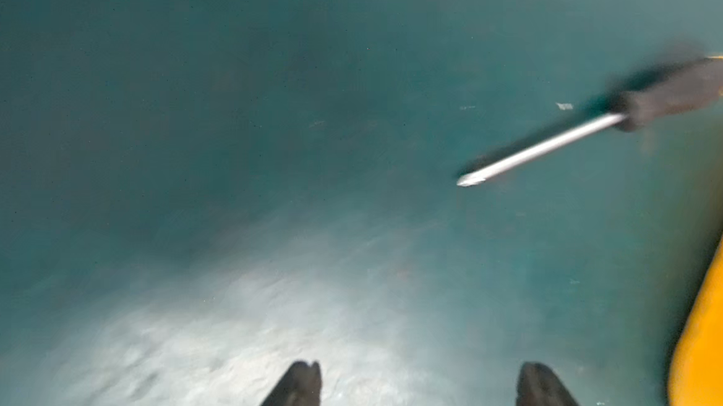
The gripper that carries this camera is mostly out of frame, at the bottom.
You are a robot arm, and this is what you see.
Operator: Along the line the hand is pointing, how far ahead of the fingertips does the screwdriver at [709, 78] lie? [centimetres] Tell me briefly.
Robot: 17.9 centimeters.
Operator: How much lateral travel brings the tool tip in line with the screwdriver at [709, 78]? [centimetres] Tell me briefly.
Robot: Maybe 17.3 centimeters right.
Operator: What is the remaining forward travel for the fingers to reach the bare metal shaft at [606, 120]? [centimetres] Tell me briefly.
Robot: Approximately 14.7 centimeters.
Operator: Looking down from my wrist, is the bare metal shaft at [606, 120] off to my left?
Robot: No
